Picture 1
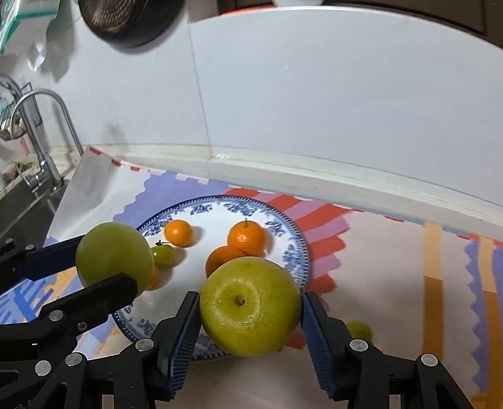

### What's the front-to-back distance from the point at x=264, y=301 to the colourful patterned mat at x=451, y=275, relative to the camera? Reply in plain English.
The depth of the colourful patterned mat at x=451, y=275 exceeds that of the point at x=264, y=301 by 107 mm.

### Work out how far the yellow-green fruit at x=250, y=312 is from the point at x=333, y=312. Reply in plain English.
As the crow flies, the yellow-green fruit at x=250, y=312 to the point at x=333, y=312 is 138 mm.

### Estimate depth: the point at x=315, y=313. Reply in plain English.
The range from the camera to the point at x=315, y=313 is 94 mm.

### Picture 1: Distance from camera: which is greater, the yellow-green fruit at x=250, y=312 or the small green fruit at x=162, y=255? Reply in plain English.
Comparing how far the yellow-green fruit at x=250, y=312 and the small green fruit at x=162, y=255 are from the camera, the farther is the small green fruit.

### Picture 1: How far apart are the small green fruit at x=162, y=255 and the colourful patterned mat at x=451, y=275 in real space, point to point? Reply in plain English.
The colourful patterned mat at x=451, y=275 lies at a distance from the small green fruit at x=162, y=255 of about 324 mm.

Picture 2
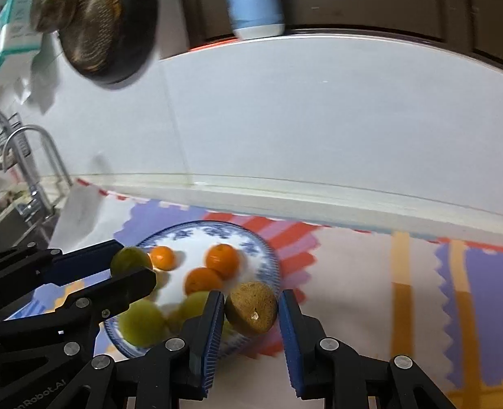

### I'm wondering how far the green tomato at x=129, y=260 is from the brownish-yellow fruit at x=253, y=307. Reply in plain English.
The distance from the brownish-yellow fruit at x=253, y=307 to the green tomato at x=129, y=260 is 87 mm.

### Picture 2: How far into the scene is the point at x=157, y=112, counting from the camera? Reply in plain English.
Along the camera's viewing axis, the point at x=157, y=112 is 342 mm out.

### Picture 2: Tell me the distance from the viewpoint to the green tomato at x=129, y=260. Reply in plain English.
The range from the camera to the green tomato at x=129, y=260 is 145 mm.

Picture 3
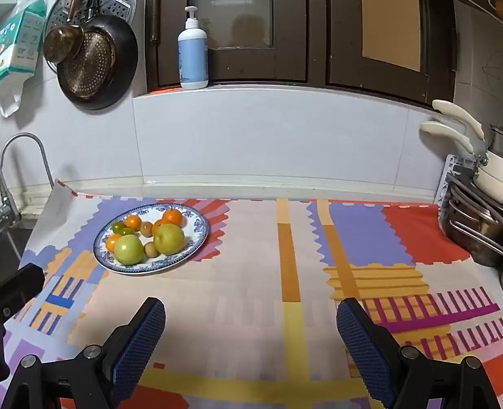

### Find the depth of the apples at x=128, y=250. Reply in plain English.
The apples at x=128, y=250 has a depth from the camera of 348 mm.

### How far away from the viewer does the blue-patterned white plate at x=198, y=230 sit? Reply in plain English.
In this image, the depth of the blue-patterned white plate at x=198, y=230 is roughly 440 mm.

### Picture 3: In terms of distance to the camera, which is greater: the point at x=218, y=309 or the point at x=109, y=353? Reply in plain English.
Of the two, the point at x=218, y=309 and the point at x=109, y=353, the farther is the point at x=218, y=309.

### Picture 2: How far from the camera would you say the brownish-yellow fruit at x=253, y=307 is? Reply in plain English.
The brownish-yellow fruit at x=253, y=307 is at a depth of 111 mm.

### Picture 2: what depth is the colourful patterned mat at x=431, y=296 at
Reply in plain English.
The colourful patterned mat at x=431, y=296 is at a depth of 217 mm.

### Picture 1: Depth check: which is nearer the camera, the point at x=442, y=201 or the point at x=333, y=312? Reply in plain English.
Of the two, the point at x=442, y=201 and the point at x=333, y=312, the one nearest the camera is the point at x=333, y=312.

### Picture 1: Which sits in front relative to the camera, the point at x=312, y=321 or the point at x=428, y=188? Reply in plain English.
In the comparison between the point at x=312, y=321 and the point at x=428, y=188, the closer to the camera is the point at x=312, y=321.

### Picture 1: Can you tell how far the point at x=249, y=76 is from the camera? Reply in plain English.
Measured from the camera, the point at x=249, y=76 is 274 mm away.

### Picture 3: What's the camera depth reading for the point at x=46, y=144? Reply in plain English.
From the lens, the point at x=46, y=144 is about 510 mm away.

